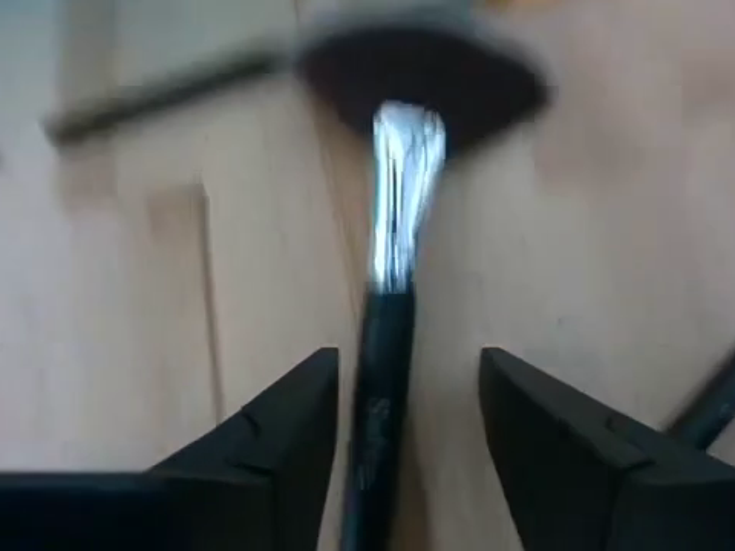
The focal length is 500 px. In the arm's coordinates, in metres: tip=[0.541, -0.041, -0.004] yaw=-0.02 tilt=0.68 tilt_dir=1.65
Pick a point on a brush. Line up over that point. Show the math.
Brush: pixel (388, 306)
Going straight down, the gripper lands at: (412, 369)
Error right in the image ~ -0.005 m
Error up in the image ~ 0.014 m
Image right, in the arm's axes = (cos(yaw), sin(yaw)) = (cos(-0.02), sin(-0.02)) = (1.000, -0.020)
Image up, in the arm's axes = (-sin(yaw), cos(yaw)) = (0.020, 1.000)
Move = error right * image right + error up * image up = -0.005 * (1.000, -0.020) + 0.014 * (0.020, 1.000) = (-0.005, 0.014) m
Target = tip + move = (0.541, -0.041) + (-0.005, 0.014) = (0.536, -0.027) m
Distance to move = sqrt((-0.005)**2 + 0.014**2) = 0.015 m
Already lined up (within 0.02 m)? 0.015 < 0.02, so yes
